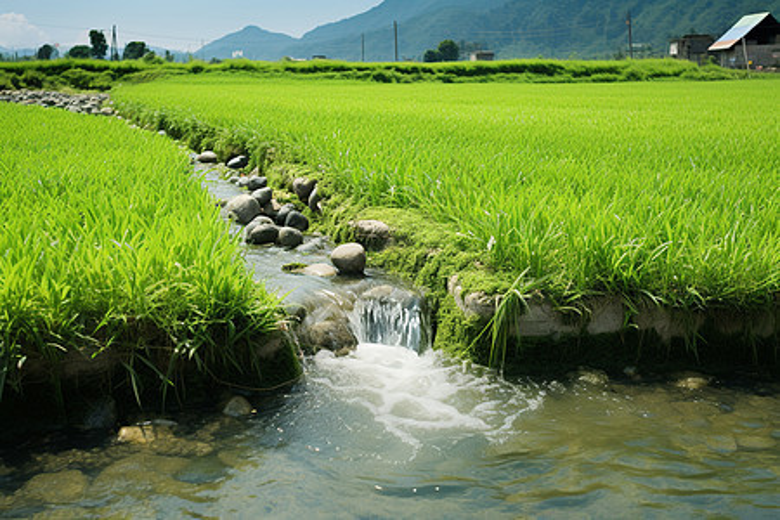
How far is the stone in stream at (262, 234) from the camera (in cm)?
498.0
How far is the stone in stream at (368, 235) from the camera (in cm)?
448.4
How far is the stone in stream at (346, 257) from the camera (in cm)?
410.5
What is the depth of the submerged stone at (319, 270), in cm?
415.2
